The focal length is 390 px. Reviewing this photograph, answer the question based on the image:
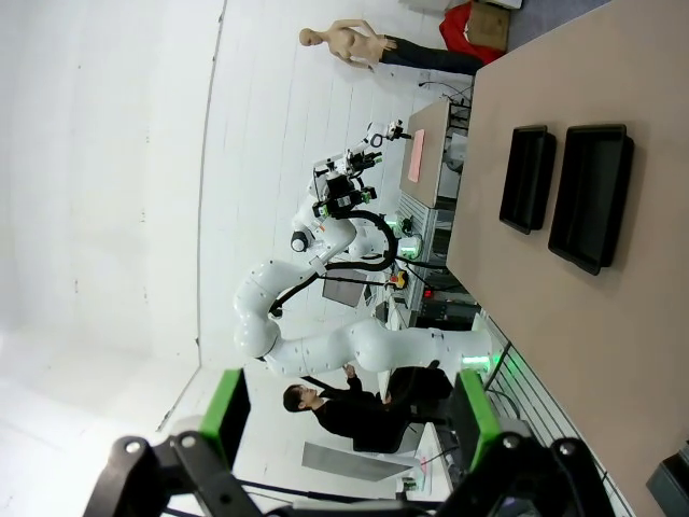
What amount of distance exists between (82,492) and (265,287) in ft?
7.89

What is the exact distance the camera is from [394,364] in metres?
1.00

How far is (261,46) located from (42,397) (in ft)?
12.56

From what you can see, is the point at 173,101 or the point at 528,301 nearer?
the point at 528,301

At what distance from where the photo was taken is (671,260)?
0.991 ft

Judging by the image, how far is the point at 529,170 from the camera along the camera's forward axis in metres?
0.66

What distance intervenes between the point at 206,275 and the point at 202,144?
4.180ft

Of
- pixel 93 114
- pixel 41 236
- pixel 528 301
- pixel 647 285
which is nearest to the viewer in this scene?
pixel 647 285

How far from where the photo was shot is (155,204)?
3.40m

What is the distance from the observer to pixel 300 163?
11.285 ft

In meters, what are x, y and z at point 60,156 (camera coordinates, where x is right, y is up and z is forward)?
(-2.986, 1.179, 3.133)

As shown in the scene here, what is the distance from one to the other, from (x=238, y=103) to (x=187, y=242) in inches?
55.67

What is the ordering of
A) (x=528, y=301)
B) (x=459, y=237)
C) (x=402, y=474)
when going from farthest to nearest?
(x=402, y=474) > (x=459, y=237) > (x=528, y=301)

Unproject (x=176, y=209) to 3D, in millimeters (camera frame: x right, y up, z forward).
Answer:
(-1625, 571, 3430)

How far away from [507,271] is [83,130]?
160.09 inches

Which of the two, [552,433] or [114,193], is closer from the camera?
[552,433]

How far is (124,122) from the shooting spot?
10.270 feet

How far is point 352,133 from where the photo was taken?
340.2 cm

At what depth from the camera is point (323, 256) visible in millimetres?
1092

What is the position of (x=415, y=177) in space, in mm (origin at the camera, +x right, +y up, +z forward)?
(459, 600, 2440)

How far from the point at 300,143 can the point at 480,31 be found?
1878 mm

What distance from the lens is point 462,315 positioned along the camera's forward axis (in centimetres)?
235.8

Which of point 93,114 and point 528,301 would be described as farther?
point 93,114
